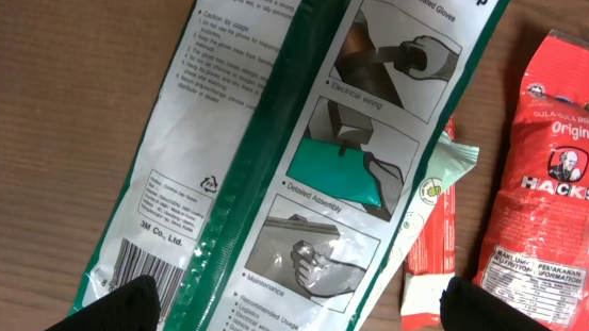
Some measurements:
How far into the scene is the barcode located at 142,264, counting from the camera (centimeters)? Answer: 16.1 cm
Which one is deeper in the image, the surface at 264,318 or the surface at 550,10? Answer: the surface at 550,10
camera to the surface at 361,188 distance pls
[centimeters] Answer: 14.7 cm
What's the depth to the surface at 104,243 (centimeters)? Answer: 17.7 cm
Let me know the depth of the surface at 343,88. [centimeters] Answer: 14.7 cm
